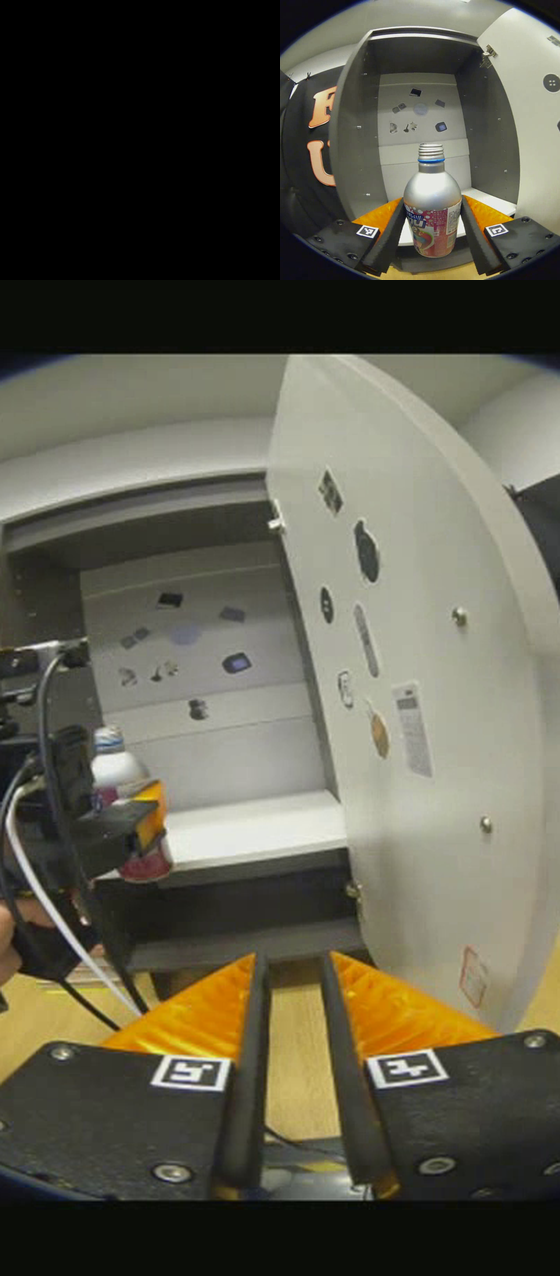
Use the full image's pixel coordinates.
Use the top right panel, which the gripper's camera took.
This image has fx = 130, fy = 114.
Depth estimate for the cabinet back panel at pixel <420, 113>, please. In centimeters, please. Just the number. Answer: 52.2
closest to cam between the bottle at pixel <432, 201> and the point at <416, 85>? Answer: bottle at pixel <432, 201>
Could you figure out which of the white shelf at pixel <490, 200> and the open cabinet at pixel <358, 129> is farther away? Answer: white shelf
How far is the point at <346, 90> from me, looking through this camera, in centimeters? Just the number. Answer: 18.9
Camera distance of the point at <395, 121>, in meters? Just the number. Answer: 0.508
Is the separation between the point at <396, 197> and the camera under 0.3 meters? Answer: No
